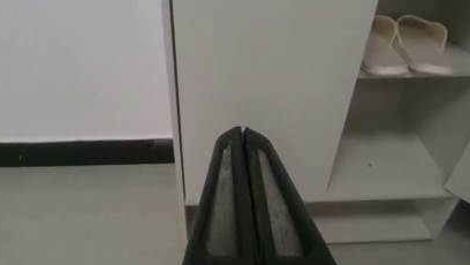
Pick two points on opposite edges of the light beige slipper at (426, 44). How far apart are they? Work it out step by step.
Real size: about 9.0 cm
Edges: (394, 44), (445, 44)
Size in the image = 445 - 394 = 51 px
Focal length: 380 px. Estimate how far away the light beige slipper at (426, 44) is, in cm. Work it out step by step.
Distance = focal length * real size / size in the image = 380 * 9.0 / 51 = 67.1 cm
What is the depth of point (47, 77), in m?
0.830
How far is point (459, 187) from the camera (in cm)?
70.3
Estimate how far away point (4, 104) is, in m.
0.864
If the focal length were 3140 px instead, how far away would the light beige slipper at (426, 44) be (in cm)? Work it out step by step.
Distance = focal length * real size / size in the image = 3140 * 9.0 / 51 = 554.1 cm
